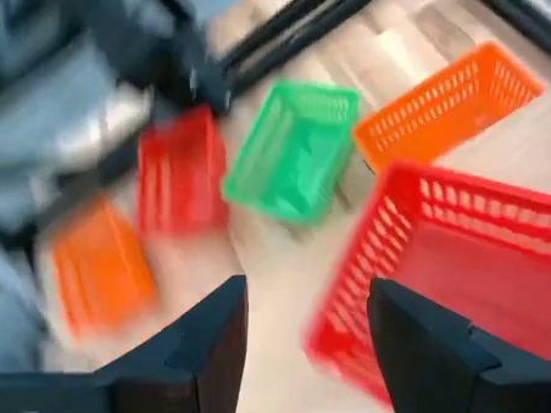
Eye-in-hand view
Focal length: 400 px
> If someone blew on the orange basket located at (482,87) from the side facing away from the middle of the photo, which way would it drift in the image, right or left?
left
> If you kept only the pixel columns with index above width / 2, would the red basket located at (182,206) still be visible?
no
